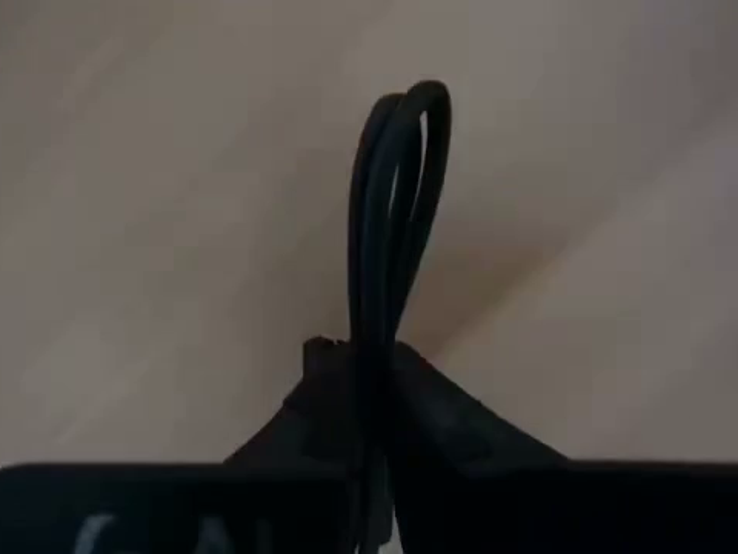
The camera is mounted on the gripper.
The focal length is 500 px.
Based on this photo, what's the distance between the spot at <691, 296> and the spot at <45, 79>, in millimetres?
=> 144 millimetres
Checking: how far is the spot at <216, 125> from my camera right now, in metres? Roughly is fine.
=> 0.10 metres
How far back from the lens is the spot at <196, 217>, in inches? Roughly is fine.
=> 4 inches
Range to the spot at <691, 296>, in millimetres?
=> 115 millimetres
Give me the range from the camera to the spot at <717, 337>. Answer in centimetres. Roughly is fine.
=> 12 centimetres
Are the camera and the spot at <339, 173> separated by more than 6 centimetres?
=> Yes
